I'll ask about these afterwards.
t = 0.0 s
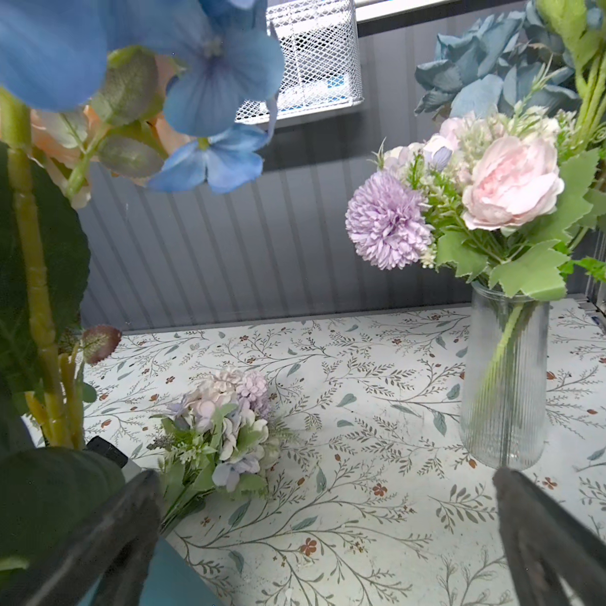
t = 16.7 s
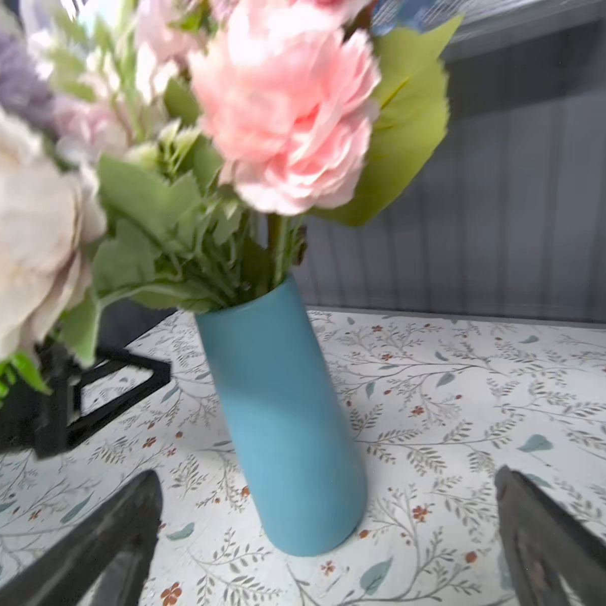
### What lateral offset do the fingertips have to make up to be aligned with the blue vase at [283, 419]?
3.1 cm left

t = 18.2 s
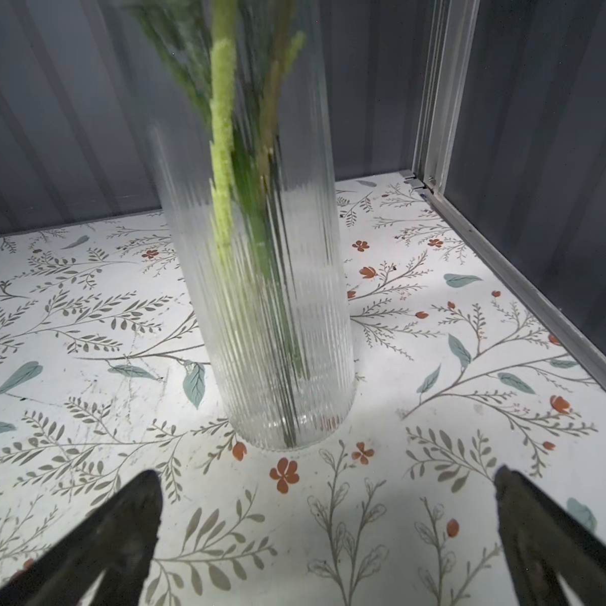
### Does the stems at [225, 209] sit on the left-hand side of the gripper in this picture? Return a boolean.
true

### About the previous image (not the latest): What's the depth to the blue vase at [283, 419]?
23.8 cm

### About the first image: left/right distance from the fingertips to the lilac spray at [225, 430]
11.0 cm left

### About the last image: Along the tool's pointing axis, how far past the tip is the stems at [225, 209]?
6.0 cm

